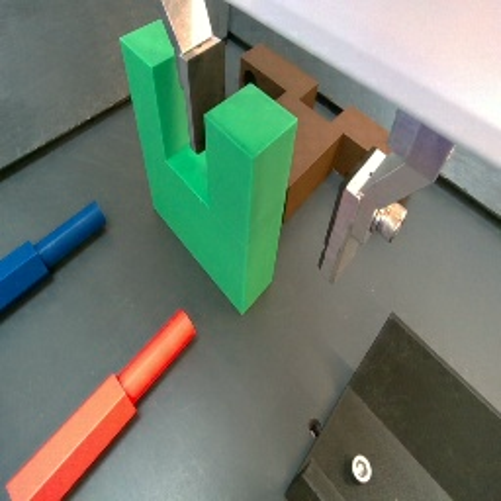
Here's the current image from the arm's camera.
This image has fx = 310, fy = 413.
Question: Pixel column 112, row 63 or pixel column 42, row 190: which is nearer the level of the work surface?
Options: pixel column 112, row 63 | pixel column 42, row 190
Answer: pixel column 42, row 190

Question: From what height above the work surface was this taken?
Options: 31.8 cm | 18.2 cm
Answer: 18.2 cm

